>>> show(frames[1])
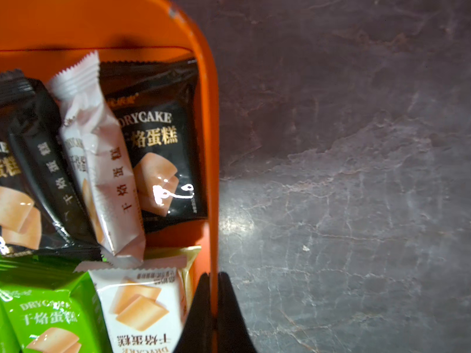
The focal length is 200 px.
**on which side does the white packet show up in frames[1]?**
left

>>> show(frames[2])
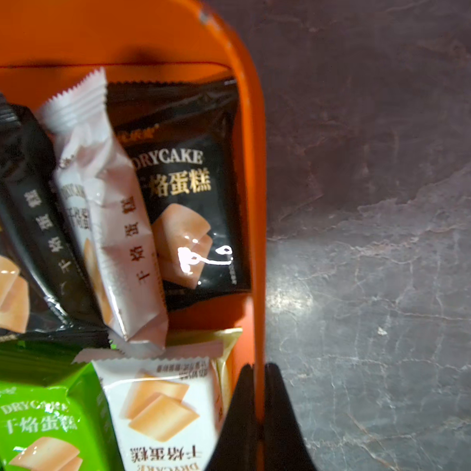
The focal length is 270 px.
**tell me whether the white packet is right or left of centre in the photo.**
left

